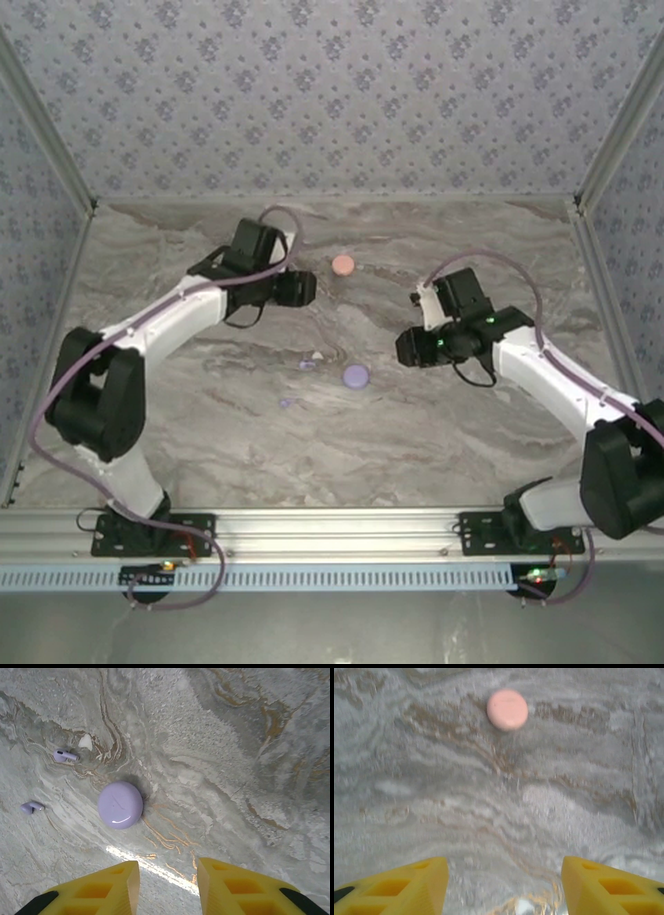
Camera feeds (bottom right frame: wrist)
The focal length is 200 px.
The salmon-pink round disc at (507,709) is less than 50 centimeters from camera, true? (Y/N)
Y
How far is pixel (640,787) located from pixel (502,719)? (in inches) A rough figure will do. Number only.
9
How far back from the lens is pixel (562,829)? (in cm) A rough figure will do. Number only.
24
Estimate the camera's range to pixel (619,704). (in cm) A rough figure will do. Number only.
31
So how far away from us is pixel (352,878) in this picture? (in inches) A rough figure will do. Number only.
7
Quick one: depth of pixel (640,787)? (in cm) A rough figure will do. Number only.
29
